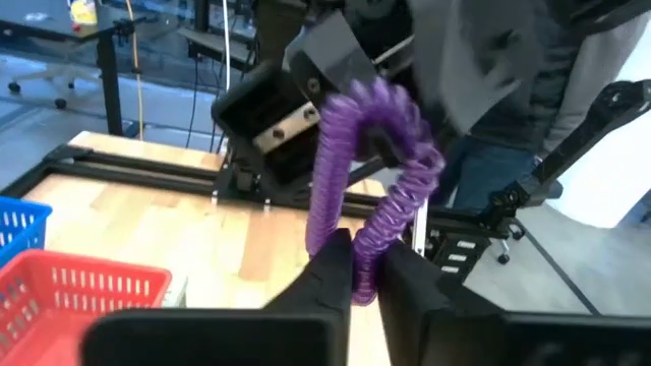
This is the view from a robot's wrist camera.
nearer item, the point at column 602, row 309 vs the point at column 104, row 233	The point at column 104, row 233.
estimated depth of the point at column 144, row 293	11.0 inches.
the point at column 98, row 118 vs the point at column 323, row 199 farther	The point at column 98, row 118.
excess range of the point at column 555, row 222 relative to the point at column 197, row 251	101.7 inches.
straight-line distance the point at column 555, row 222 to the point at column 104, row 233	145.2 inches.
